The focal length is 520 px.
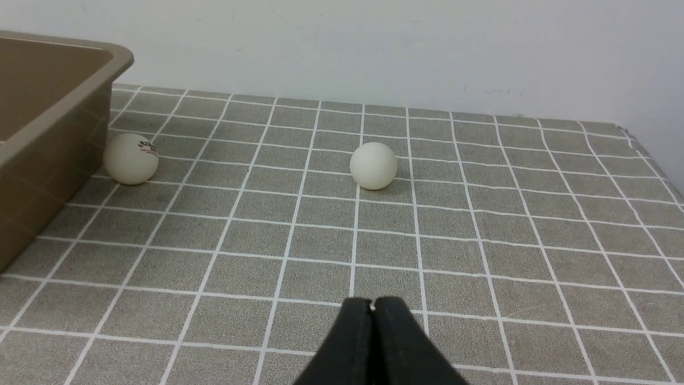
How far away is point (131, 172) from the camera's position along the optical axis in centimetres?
40.4

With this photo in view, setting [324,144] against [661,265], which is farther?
[324,144]

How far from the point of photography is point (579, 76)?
55.6 cm

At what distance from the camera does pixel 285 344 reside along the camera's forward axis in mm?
298

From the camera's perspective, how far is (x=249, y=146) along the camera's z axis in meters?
0.484

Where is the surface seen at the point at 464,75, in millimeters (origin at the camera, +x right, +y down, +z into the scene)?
(134, -128, 565)

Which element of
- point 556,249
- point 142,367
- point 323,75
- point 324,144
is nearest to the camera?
point 142,367

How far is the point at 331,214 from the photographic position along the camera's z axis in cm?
40.6

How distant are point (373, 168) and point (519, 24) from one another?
0.243 m

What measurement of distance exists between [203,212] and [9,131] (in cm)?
19.9

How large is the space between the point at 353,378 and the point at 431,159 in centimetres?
41.8

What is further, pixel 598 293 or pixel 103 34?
pixel 103 34

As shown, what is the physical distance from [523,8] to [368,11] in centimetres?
15.4

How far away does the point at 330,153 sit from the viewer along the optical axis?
483 mm

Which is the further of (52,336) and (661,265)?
(661,265)

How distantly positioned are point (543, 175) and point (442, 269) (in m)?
0.175

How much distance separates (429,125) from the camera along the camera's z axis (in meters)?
0.544

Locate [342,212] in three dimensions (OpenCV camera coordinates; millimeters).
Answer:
(0, 16, 408)

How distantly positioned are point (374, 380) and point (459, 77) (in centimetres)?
51.3

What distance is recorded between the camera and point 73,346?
0.950ft

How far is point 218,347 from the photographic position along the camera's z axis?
0.295 m

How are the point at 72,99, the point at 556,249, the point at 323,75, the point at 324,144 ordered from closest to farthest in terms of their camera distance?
the point at 72,99 → the point at 556,249 → the point at 324,144 → the point at 323,75

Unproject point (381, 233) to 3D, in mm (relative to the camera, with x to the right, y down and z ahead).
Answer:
(30, 31, 389)
